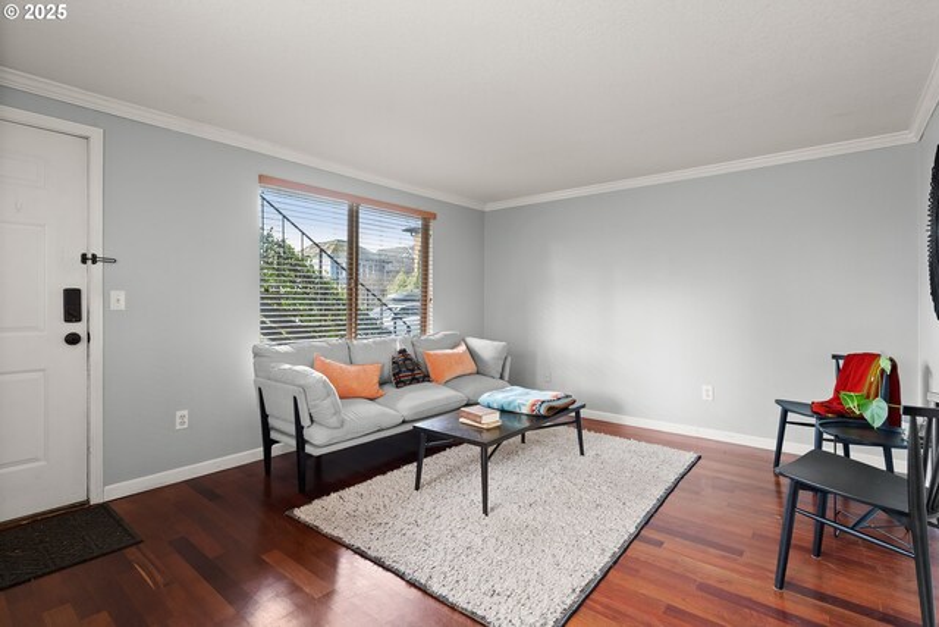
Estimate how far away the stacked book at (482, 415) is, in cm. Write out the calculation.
Edge pixels: (458, 411), (501, 422)
Real size ≈ 27.9 cm
Apparent size = sqrt((501 - 458)^2 + (422 - 411)^2) = 44 px
Focal length ≈ 470 px
Distance from the camera = focal length * real size / apparent size = 470 * 27.9 / 44 = 298.0 cm
